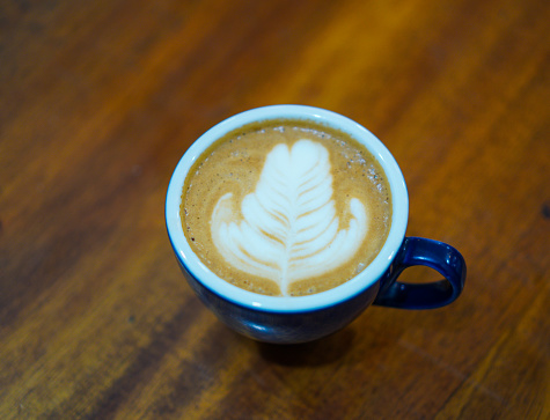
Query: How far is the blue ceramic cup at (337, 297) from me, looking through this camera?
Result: About 0.30 meters
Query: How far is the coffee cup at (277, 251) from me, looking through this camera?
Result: About 0.33 meters
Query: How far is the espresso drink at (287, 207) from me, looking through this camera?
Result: About 0.34 meters
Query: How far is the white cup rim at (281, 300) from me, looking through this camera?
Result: About 0.30 meters
